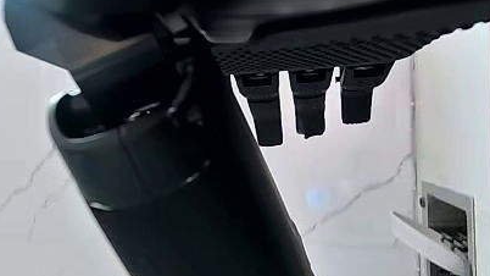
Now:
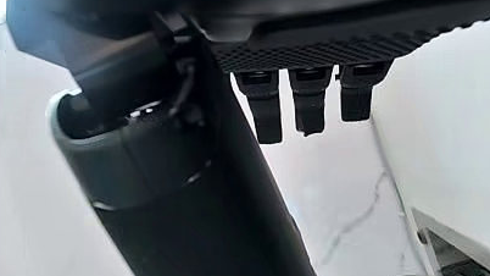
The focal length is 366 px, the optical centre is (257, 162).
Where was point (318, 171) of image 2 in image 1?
[358, 138]
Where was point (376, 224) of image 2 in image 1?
[391, 189]
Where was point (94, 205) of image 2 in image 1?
on the gripper
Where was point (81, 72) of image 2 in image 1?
on the gripper
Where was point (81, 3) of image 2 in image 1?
on the gripper
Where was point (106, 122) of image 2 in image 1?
on the gripper
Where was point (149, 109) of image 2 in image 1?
on the gripper
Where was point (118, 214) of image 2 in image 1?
on the gripper
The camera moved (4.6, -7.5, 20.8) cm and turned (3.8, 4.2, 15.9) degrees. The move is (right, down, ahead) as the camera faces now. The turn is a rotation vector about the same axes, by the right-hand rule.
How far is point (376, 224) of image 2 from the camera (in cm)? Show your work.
Same point in image 1: (391, 189)
Lens distortion: small
With the camera's turn undone = (391, 189) rotated by (-3.8, -4.2, -15.9) degrees = (368, 179)
Disparity in y = 179 - 224 = -45 px
Pixels from centre = 179 - 162 = 17 px
Depth = (focal length * move down - pixels from centre * move ahead) / disparity = (366 * (-7.5) - 17 * 20.8) / (-45) = (-2745 - 353.6) / (-45) = -3098.6 / (-45) = 68.9 cm
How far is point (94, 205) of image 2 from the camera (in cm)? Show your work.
Same point in image 1: it moves with the camera, so can't triangulate
Depth by eye: about 6.0 cm
